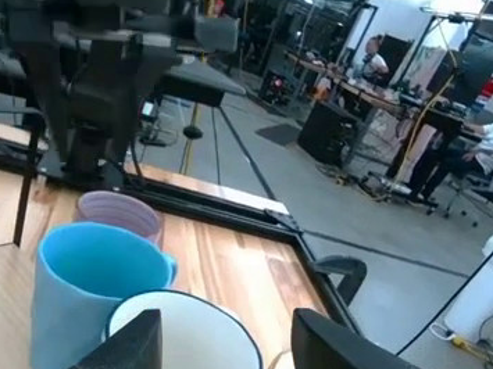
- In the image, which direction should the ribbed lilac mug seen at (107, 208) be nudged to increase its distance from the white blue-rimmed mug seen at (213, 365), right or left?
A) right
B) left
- B) left
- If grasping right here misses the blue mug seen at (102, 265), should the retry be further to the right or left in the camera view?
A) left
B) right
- A) left
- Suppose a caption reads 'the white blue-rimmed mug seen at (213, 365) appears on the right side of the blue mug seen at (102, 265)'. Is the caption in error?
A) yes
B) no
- B) no
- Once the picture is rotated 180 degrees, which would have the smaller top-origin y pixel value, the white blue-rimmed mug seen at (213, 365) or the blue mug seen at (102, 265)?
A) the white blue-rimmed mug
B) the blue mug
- A) the white blue-rimmed mug
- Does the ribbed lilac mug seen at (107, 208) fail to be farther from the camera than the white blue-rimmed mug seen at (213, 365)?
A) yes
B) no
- B) no
